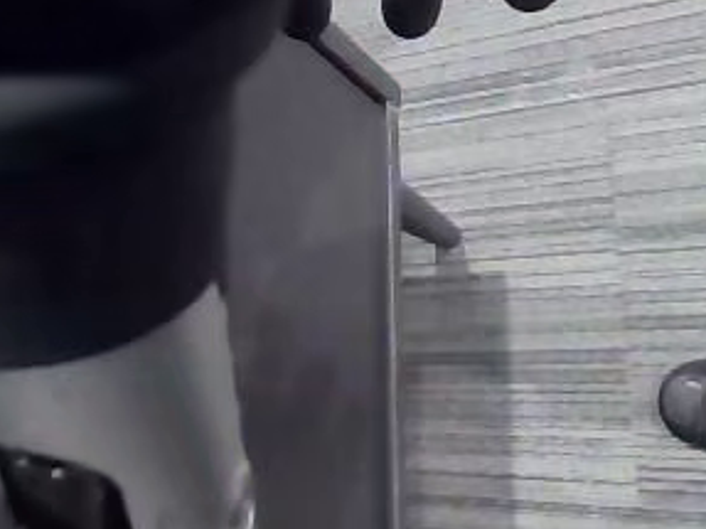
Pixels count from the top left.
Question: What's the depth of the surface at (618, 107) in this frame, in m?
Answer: I'd estimate 0.690 m.

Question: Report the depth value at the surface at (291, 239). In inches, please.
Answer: The surface at (291, 239) sits about 13.1 in away.

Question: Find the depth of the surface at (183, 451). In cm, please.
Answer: The camera is 7.6 cm from the surface at (183, 451).

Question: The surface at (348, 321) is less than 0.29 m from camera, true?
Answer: Nope.

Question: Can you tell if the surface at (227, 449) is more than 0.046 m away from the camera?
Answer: Yep.

